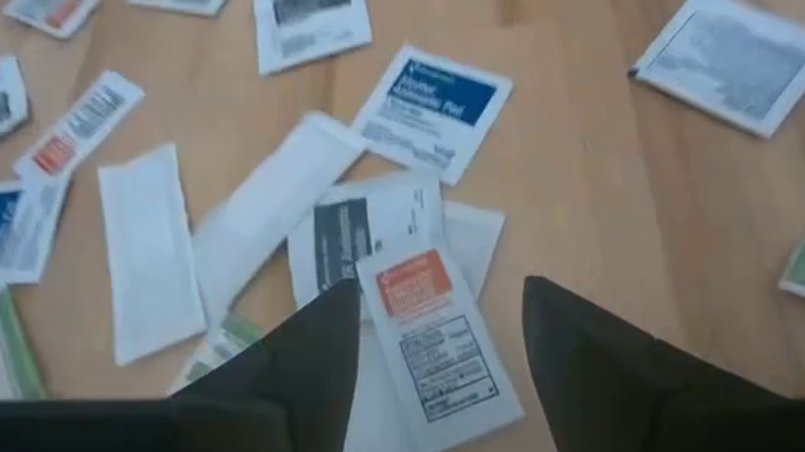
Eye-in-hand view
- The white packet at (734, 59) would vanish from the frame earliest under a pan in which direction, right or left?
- left
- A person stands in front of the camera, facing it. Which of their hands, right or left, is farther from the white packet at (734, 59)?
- right
